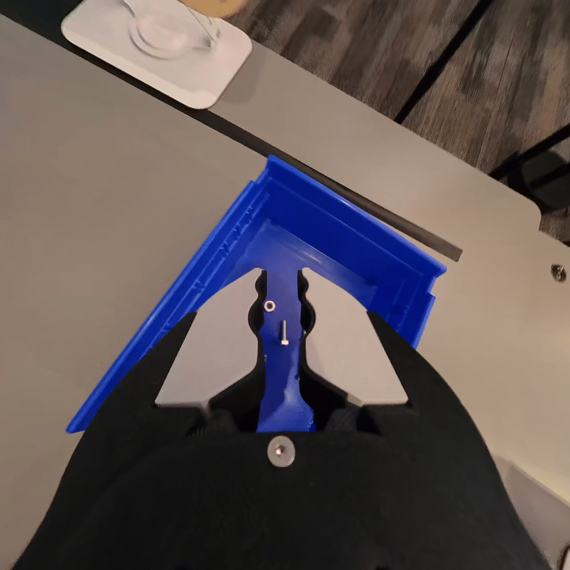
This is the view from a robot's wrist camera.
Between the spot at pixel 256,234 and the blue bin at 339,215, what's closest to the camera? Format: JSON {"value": "blue bin at 339,215"}
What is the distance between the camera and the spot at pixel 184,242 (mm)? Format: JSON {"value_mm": 307}
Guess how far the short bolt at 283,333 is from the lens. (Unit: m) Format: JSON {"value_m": 0.295}
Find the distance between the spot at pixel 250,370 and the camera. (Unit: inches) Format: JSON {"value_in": 2.8}
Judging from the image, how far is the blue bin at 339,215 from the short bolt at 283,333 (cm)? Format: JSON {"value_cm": 15.1}
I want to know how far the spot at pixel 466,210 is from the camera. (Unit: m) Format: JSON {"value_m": 0.393}
